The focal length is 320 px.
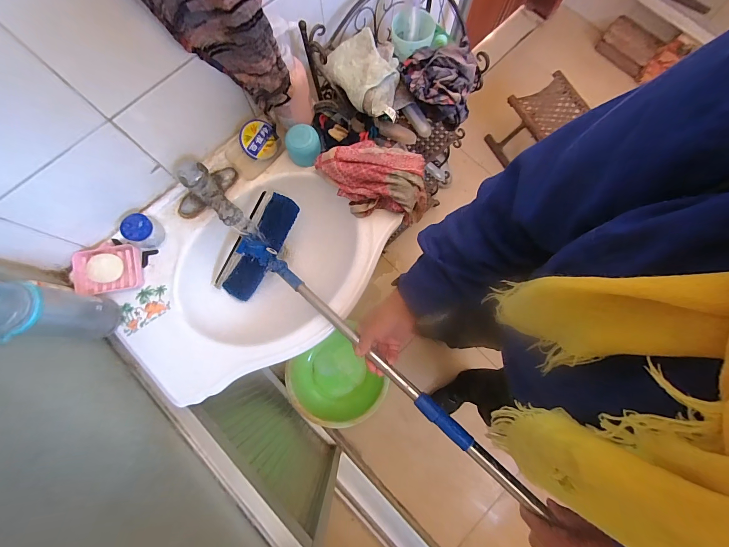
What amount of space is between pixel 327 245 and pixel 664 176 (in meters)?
0.582

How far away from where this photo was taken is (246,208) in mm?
644

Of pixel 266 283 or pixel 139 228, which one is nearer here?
pixel 139 228

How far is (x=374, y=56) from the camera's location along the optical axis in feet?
1.994

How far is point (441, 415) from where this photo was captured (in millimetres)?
485

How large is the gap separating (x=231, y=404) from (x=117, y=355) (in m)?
0.332

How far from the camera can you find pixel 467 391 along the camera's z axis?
3.787ft

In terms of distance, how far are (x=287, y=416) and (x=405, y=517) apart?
0.548 m

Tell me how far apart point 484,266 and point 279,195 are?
0.420 meters

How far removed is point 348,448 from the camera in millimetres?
1158

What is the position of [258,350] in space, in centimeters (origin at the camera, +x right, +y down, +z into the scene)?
(-18.9, 13.6, 57.7)

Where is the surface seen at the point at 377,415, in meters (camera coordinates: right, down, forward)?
(0.050, 0.529, 1.205)

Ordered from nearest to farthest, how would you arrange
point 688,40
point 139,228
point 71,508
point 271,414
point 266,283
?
point 71,508, point 139,228, point 266,283, point 271,414, point 688,40

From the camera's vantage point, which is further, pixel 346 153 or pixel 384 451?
pixel 384 451

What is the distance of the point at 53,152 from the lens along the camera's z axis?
448 millimetres

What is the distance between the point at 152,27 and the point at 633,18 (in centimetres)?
213.4

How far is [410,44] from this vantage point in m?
0.613

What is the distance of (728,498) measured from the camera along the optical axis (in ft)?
0.413

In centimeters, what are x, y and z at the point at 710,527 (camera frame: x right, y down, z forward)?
(13.7, 10.1, 12.9)

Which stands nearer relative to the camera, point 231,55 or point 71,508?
point 71,508

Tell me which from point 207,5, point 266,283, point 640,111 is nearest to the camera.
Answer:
point 640,111

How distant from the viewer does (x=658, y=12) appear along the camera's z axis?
151.7 cm

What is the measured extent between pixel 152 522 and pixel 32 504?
0.146 m
